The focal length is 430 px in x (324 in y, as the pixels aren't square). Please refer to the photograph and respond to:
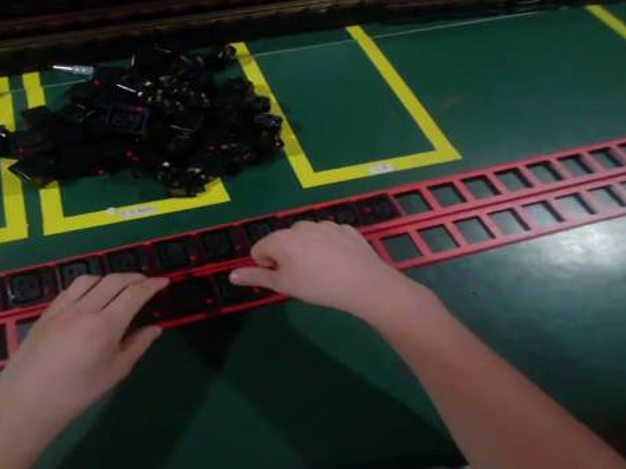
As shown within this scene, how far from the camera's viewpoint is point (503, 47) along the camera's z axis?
24.07 inches

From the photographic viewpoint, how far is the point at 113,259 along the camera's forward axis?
1.196ft

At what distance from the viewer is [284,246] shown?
0.341m

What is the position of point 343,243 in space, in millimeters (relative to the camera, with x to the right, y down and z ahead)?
(21, 7, 344)

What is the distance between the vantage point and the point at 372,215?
0.436 metres

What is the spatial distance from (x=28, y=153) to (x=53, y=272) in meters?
0.173

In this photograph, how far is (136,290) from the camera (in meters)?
0.312

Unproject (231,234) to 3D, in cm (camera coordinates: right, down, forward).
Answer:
(-7.7, 0.0, 39.8)

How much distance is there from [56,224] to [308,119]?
330mm

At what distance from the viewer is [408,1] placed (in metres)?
0.580

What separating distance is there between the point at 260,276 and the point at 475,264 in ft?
0.748

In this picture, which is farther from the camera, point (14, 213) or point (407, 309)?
point (14, 213)

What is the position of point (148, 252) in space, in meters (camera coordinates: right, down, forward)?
(-0.149, 0.023, 0.374)

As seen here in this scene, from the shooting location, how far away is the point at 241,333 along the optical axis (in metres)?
0.399

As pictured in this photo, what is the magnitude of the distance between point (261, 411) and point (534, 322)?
269mm

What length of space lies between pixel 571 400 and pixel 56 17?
0.781 metres

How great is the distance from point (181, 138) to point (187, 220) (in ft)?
0.393

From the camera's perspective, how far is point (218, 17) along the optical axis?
0.502 meters

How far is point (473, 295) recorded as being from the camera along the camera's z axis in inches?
18.16
